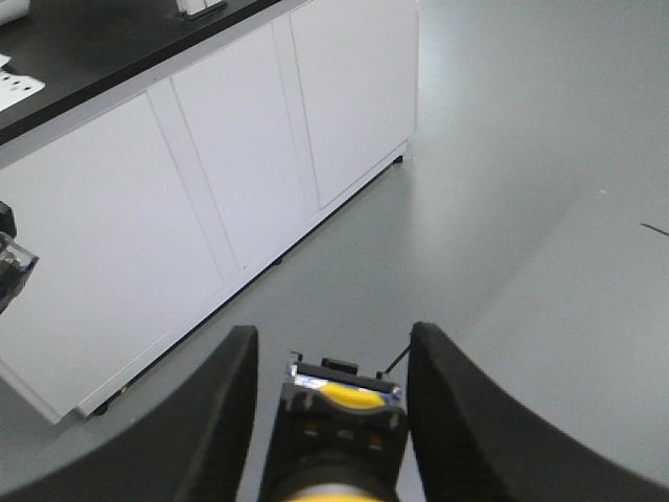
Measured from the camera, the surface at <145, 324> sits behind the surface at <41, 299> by 26 cm.
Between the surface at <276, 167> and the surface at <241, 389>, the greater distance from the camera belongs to the surface at <276, 167>.
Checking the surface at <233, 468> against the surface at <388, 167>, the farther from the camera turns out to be the surface at <388, 167>.
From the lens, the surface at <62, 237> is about 101 cm away.
